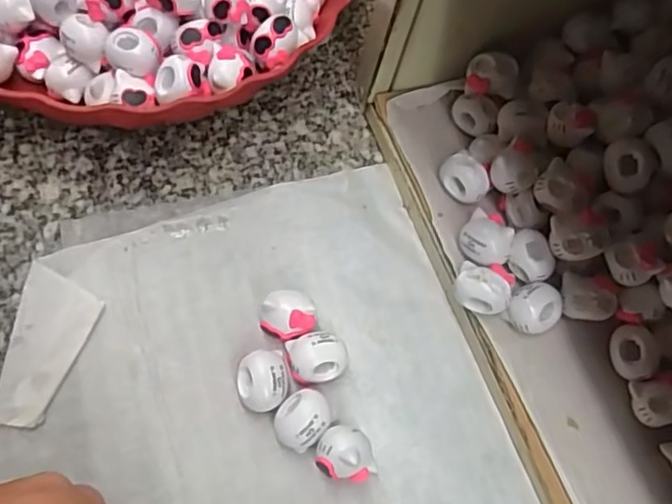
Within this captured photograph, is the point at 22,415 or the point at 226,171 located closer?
the point at 22,415

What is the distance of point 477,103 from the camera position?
12.50 inches

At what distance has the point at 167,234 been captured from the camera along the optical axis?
29.8 centimetres

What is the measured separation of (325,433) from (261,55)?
0.180 metres

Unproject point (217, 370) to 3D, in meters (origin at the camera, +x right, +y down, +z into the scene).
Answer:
(-0.053, 0.053, 0.279)

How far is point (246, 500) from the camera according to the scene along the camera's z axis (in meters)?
0.260

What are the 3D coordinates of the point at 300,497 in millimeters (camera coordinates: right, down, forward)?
(-15, 103, 263)

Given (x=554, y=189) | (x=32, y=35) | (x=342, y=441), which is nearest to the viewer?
(x=342, y=441)

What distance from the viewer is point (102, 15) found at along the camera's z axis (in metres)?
0.305

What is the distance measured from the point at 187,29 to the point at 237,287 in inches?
4.96

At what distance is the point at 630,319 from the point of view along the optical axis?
0.284m

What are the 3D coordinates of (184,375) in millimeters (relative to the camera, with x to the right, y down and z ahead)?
(-67, 55, 277)

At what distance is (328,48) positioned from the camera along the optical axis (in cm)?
36.4

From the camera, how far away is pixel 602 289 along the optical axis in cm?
28.3

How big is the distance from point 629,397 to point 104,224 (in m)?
0.258

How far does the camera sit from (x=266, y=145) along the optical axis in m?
0.333

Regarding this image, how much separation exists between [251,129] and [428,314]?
5.35 inches

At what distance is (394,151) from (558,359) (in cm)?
13.0

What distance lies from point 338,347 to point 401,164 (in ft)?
0.341

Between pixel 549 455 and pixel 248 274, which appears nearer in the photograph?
pixel 549 455

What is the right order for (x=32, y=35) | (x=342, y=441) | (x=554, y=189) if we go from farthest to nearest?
1. (x=32, y=35)
2. (x=554, y=189)
3. (x=342, y=441)

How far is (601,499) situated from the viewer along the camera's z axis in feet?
0.876

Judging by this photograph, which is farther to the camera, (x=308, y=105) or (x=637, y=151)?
(x=308, y=105)
